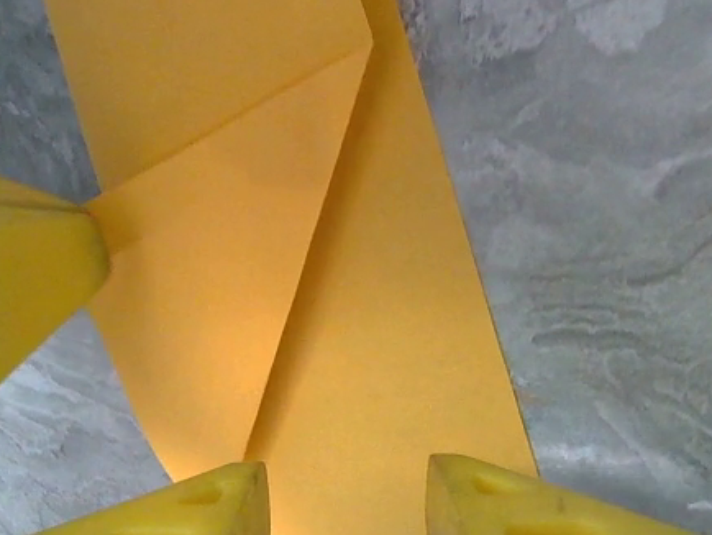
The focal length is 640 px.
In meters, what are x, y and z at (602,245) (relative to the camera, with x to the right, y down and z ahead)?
(0.038, -0.003, 0.098)

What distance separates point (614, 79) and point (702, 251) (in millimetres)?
27

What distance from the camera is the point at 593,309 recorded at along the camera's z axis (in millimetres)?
102

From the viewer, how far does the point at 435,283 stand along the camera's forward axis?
11.8cm

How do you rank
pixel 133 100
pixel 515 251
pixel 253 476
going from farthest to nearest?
pixel 133 100 → pixel 515 251 → pixel 253 476

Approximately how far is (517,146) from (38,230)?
90 mm

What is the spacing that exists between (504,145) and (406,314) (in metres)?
0.037

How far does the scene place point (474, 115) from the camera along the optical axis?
10.5 cm

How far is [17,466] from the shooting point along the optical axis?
0.864 feet

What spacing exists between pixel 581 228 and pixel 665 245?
1.2 cm

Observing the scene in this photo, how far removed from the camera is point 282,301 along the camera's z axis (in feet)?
0.432

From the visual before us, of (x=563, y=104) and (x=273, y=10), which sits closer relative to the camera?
(x=563, y=104)

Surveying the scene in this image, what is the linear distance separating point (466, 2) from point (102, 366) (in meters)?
0.157

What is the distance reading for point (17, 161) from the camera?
20.2cm

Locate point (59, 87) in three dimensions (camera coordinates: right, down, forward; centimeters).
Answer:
(-8.4, -5.1, 17.8)

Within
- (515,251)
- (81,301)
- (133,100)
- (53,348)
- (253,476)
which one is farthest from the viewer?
(53,348)

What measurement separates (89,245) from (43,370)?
11.8 centimetres

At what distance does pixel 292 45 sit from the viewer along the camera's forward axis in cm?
12.3

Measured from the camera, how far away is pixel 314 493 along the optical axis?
0.150m

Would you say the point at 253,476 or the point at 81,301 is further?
the point at 81,301

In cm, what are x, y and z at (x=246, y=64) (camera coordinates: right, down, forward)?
(-2.3, -4.2, 13.2)

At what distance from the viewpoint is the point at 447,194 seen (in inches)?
4.41

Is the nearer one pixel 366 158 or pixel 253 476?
pixel 253 476
